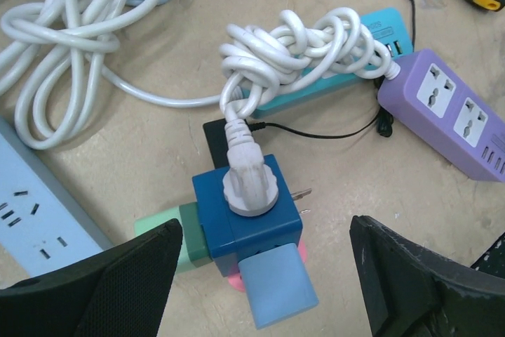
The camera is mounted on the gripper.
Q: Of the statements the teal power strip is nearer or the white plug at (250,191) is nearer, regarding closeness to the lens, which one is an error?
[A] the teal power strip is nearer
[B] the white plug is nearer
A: A
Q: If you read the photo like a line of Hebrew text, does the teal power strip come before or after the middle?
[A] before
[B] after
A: A
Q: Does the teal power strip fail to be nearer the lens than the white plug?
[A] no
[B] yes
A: B
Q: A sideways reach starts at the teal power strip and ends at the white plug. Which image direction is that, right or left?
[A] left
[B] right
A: A
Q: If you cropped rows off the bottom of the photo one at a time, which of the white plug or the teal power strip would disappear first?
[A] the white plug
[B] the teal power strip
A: A
